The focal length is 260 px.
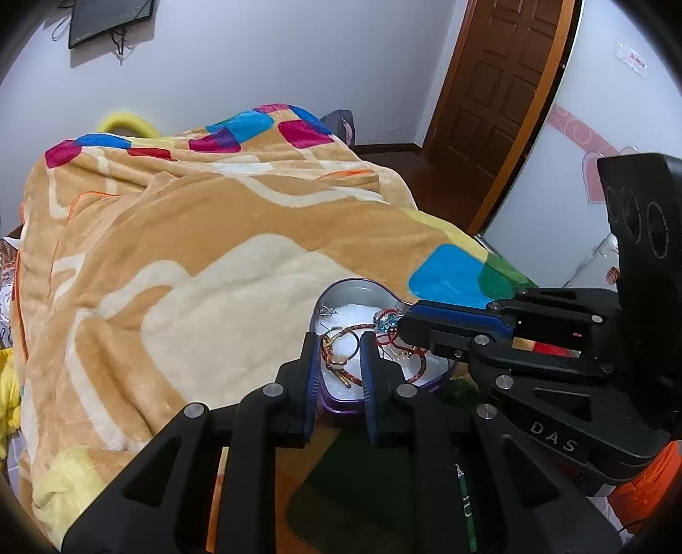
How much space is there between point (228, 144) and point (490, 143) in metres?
1.67

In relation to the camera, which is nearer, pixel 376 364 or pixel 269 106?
pixel 376 364

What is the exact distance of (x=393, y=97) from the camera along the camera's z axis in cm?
150.3

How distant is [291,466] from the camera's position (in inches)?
4.66

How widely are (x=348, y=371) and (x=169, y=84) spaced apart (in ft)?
4.32

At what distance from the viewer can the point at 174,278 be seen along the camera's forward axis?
185 millimetres

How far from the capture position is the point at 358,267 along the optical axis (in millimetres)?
234

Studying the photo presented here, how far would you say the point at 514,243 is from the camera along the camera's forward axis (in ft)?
3.34

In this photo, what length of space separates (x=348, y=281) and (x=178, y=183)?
219mm

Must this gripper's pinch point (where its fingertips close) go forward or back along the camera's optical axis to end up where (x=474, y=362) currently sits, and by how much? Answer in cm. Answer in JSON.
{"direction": "back", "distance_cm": 3.4}

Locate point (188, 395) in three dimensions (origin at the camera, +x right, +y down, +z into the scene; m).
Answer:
(-0.099, 0.078, 0.135)

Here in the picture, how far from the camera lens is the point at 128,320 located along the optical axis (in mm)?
154

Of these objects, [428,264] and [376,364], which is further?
[428,264]

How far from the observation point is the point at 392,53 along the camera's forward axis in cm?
119.6

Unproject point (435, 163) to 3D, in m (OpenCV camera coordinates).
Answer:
(0.758, -0.893, 1.885)

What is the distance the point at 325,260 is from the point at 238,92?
1243 mm

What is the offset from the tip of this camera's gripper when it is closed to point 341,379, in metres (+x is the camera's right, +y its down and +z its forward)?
(0.000, 0.023, 0.006)

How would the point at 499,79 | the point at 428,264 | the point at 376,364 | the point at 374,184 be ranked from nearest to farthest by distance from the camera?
the point at 376,364
the point at 428,264
the point at 374,184
the point at 499,79

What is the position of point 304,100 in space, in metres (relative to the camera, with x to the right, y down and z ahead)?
(-0.207, -0.964, 1.208)

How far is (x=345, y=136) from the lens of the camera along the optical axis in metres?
1.24

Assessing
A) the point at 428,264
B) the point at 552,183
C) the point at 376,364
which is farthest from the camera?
the point at 552,183

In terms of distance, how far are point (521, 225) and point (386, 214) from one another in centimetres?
100.7

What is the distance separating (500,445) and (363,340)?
0.07 metres

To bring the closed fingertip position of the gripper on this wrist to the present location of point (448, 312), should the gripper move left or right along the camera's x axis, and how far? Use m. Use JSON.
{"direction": "right", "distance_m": 0.056}

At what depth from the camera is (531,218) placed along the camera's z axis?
2.954ft

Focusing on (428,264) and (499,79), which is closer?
(428,264)

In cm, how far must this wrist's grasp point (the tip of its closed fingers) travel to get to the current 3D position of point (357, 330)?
4.2
